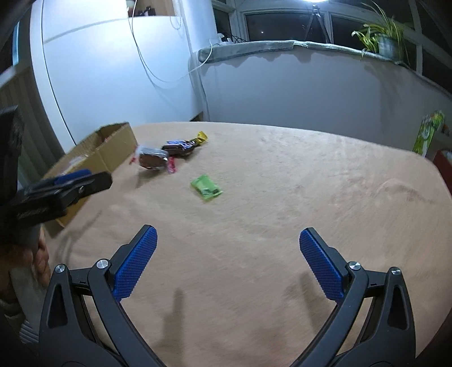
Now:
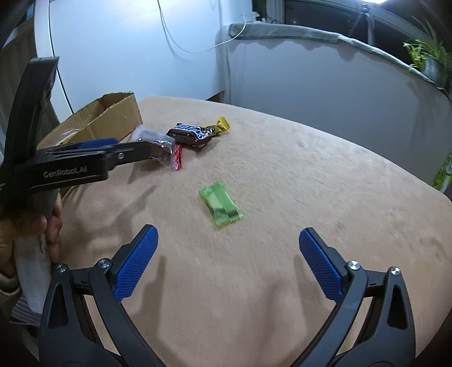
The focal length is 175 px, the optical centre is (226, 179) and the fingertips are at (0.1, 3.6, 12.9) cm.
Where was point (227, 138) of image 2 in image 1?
[207, 145]
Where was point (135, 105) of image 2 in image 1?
[131, 132]
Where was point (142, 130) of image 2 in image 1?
[142, 147]
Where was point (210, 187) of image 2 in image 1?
[198, 178]
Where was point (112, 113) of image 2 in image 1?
[114, 139]
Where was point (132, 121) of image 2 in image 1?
[131, 144]
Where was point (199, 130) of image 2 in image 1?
[185, 143]
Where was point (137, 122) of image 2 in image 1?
[135, 144]
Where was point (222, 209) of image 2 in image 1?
[207, 189]
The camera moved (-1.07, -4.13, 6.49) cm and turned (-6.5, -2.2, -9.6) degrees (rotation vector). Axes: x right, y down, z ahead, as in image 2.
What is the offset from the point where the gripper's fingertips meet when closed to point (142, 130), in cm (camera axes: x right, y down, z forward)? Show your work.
Match in image 1: (142, 147)
Lens distortion: large, but it has little effect on this depth
Without the rotation = (142, 147) rotated by (6.5, 2.2, 9.6) degrees = (156, 113)
Parallax in y = 113 - 130 = -17 px
Pixels from centre = 113 - 179 = -66 px
Depth = (focal length * move down - pixels from centre * move ahead) / parallax = (175 * (-4.13) - (-66) * 6.49) / (-17) = (-722.75 - (-428.34)) / (-17) = -294.41 / (-17) = 17.3 cm
Right of the camera ~ -9.3 cm
Down from the camera ~ -5.4 cm
From the fingertips = (right, down, depth) - fingertips = (-9.3, -5.4, 17.3) - (0.1, 3.6, 12.9) = (-9.4, -9.0, 4.4) cm
Between the fingers? no
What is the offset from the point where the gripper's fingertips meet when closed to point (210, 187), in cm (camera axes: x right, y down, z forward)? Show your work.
Match in image 1: (198, 178)
Lens distortion: small
Without the rotation = (198, 178) rotated by (6.5, 2.2, 9.6) degrees = (207, 154)
Parallax in y = 154 - 187 = -33 px
Pixels from centre = 154 - 179 = -25 px
Depth = (focal length * move down - pixels from centre * move ahead) / parallax = (175 * (-4.13) - (-25) * 6.49) / (-33) = (-722.75 - (-162.25)) / (-33) = -560.5 / (-33) = 17.0 cm
Right of the camera = (x - centre x) * depth / focal length = (210 - 226) * 17.0 / 175 = -1.6 cm
Down from the camera = (y - centre y) * depth / focal length = (187 - 179) * 17.0 / 175 = 0.8 cm
From the fingertips = (right, down, depth) - fingertips = (-1.6, 0.8, 17.0) - (0.1, 3.6, 12.9) = (-1.7, -2.8, 4.1) cm
Between the fingers? no
